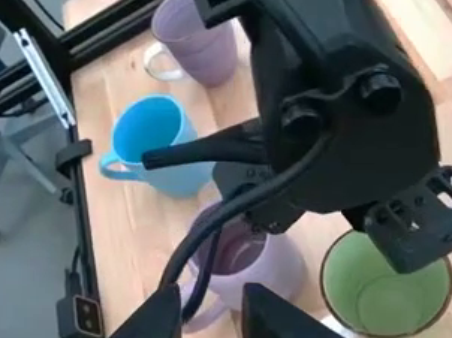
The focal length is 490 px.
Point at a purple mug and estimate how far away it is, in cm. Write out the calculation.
Position in the image: (201, 48)
Edge pixels: (153, 31), (236, 42)
Apparent span = sqrt((236 - 153)^2 + (42 - 31)^2) = 84 px
Actual span ≈ 10.1 cm
Distance from the camera = focal length * actual span / apparent span = 490 * 10.1 / 84 = 58.9 cm
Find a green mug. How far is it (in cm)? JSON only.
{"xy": [388, 304], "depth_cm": 42.2}
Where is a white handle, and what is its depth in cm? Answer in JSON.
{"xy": [175, 74], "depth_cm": 61.8}
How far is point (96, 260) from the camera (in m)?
0.60
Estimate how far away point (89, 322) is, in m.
0.53
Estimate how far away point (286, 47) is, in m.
0.17
